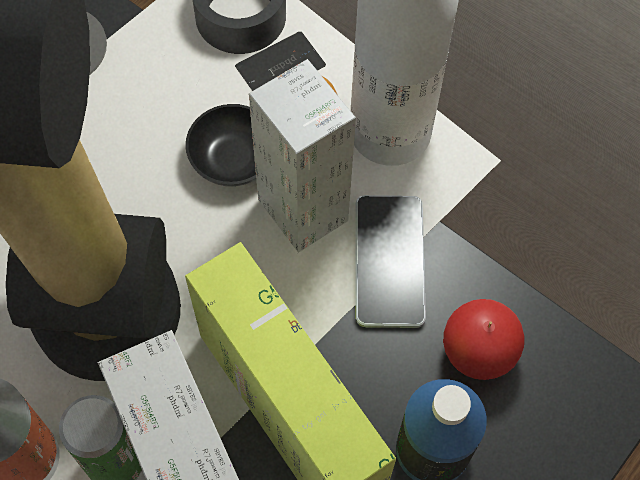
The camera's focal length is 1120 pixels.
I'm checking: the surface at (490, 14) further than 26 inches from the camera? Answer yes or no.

Yes.

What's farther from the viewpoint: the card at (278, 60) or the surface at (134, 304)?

The card at (278, 60).

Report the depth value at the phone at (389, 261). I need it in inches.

Approx. 44.1 inches.

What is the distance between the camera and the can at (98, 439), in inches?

Approx. 36.0 inches.

